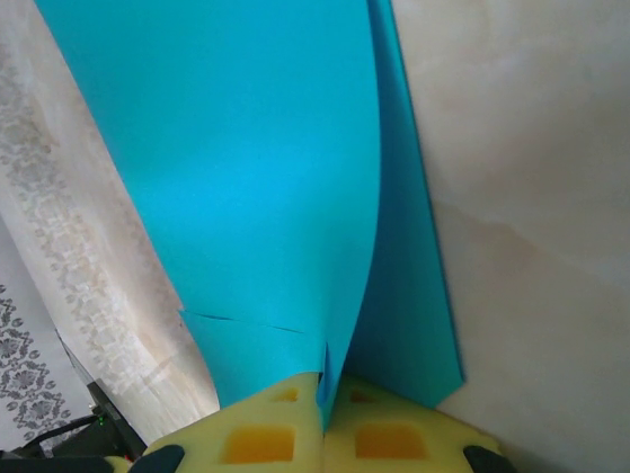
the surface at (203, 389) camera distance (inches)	7.0
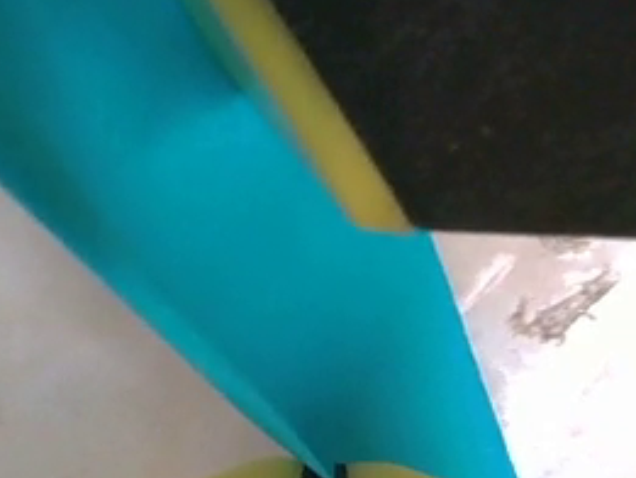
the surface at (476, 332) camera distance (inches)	4.3
